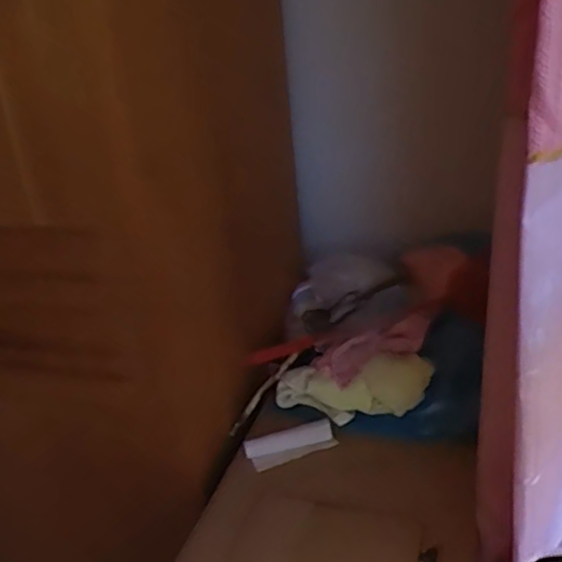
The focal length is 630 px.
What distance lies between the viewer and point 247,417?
3.707 feet

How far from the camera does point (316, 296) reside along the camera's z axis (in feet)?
4.076

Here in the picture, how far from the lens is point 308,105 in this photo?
4.177 ft

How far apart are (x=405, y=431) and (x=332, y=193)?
495 mm

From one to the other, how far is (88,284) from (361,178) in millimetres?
596

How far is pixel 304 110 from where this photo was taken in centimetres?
127.6

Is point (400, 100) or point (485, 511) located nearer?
point (485, 511)

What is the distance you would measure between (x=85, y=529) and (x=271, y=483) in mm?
558

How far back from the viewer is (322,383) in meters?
1.094

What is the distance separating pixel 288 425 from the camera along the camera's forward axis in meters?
1.143

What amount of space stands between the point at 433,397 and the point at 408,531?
262mm

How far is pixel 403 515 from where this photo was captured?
2.941 ft

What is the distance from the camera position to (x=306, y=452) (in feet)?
3.474

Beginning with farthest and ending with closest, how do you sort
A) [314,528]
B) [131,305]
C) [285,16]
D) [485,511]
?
1. [285,16]
2. [131,305]
3. [314,528]
4. [485,511]

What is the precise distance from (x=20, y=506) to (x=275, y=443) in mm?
613

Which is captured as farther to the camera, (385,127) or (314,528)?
(385,127)

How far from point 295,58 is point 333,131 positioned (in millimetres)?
164

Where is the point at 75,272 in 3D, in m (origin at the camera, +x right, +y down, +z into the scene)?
(-0.303, -0.013, 0.932)

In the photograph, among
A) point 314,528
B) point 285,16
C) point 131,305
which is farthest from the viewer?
point 285,16

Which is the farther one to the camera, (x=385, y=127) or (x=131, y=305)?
(x=385, y=127)

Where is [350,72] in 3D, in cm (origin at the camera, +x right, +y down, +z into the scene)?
(14.1, -42.4, 127.4)

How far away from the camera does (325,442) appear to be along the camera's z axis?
1.067 metres

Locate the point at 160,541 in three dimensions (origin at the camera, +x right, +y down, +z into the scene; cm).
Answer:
(-26.6, 57.7, 139.7)
